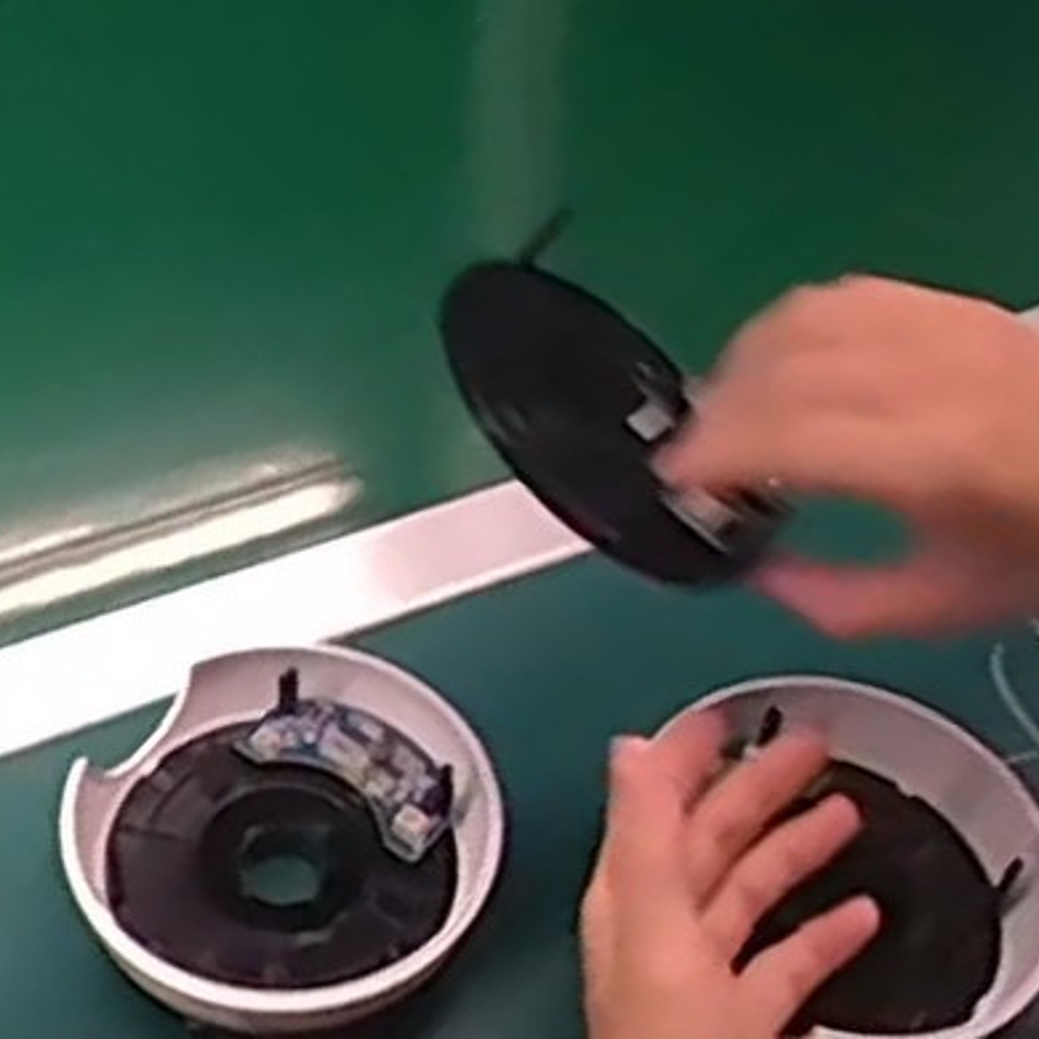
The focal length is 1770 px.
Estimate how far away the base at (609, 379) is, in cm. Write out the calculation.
Endpoints: (485, 259), (727, 584)
Real span ≈ 10.4 cm
Span in the image = √((727 − 485)² + (584 − 259)²) = 405 px
Depth = focal length × real span ÷ span in the image = 1770 × 10.4 ÷ 405 = 45.5 cm
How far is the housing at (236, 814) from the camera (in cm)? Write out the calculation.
Endpoints: (58, 839), (505, 839)
Real span ≈ 12.4 cm
Span in the image = 505 − 58 = 447 px
Depth = focal length × real span ÷ span in the image = 1770 × 12.4 ÷ 447 = 49.1 cm
